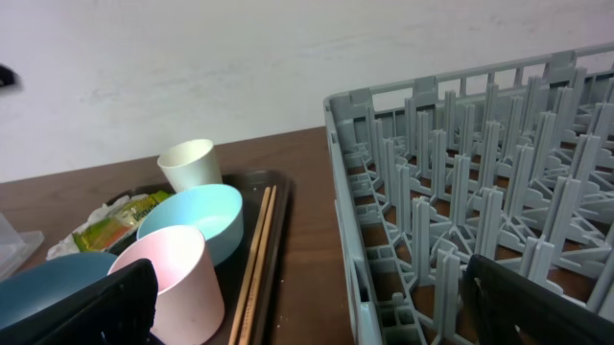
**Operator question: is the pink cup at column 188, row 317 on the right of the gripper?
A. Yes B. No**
B.

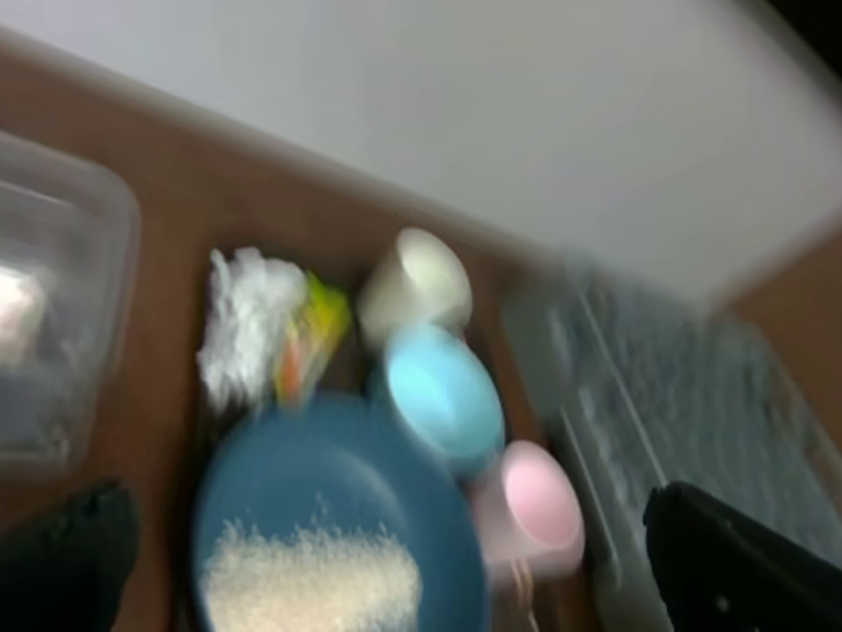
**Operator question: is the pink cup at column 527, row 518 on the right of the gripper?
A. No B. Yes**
B.

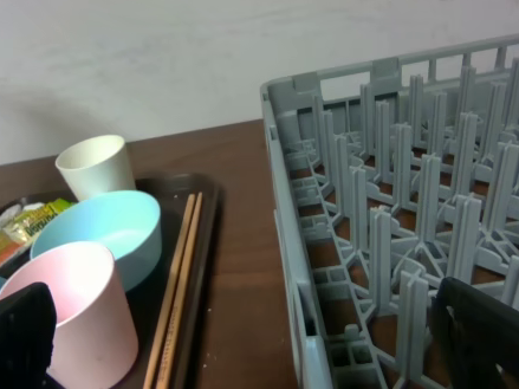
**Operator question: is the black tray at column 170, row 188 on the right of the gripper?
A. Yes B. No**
B.

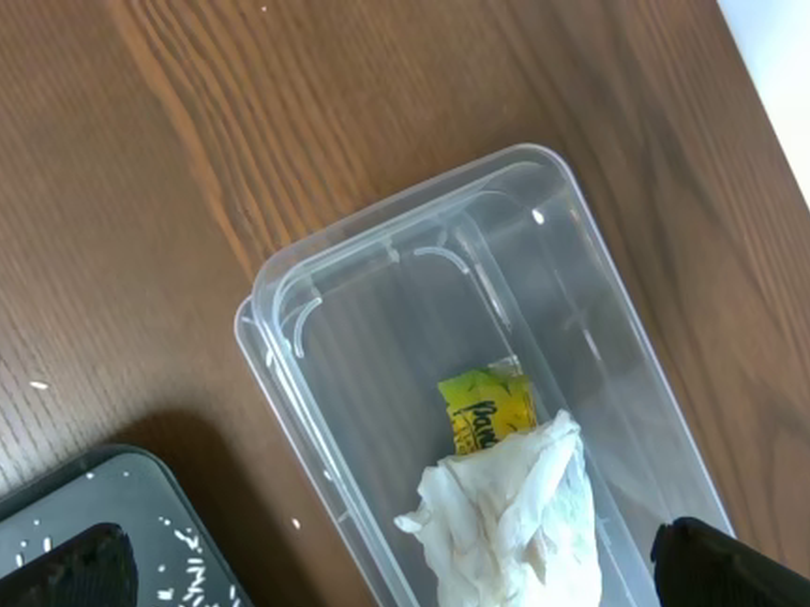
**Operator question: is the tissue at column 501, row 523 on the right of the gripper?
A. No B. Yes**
B.

